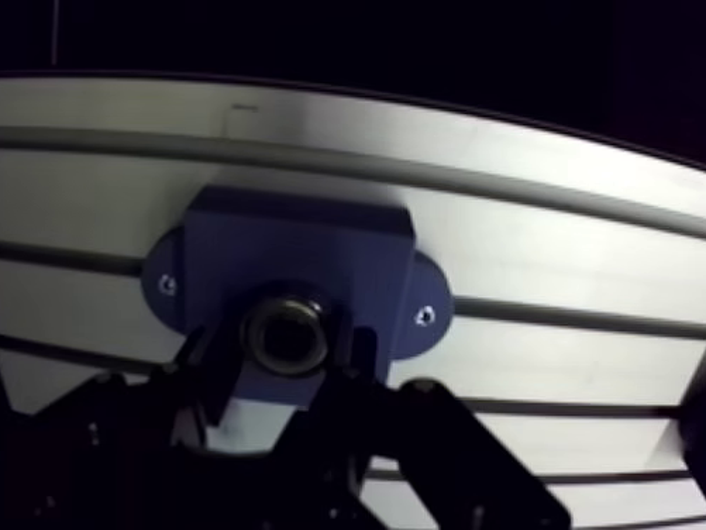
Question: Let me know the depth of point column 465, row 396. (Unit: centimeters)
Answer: 24.1 cm

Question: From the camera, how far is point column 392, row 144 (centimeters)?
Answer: 18.3 cm

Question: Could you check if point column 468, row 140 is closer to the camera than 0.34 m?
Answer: yep

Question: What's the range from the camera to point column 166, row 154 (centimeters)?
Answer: 19.0 cm

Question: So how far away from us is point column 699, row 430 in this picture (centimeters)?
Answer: 23.3 cm

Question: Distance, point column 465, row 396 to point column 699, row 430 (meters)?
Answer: 0.133 m

